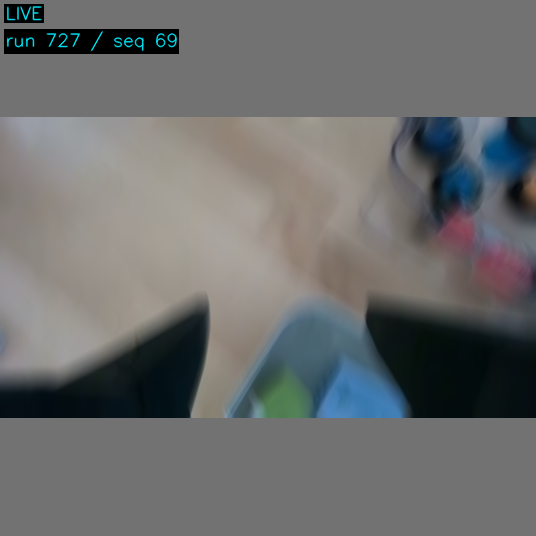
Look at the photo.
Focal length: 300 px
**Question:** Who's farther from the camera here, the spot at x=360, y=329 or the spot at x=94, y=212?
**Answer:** The spot at x=94, y=212.

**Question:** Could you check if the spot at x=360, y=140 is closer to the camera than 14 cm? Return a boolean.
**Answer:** False

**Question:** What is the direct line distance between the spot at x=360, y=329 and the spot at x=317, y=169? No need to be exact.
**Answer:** About 17 cm.

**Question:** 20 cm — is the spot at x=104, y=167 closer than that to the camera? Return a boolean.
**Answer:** False

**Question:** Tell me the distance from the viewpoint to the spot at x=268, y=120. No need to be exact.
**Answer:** About 30 cm.

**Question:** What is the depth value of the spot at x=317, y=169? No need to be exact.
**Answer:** About 29 cm.

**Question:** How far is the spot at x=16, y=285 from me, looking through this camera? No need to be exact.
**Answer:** About 27 cm.

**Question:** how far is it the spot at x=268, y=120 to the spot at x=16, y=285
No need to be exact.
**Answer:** About 29 cm.

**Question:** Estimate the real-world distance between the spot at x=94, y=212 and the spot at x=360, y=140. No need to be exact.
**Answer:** About 27 cm.

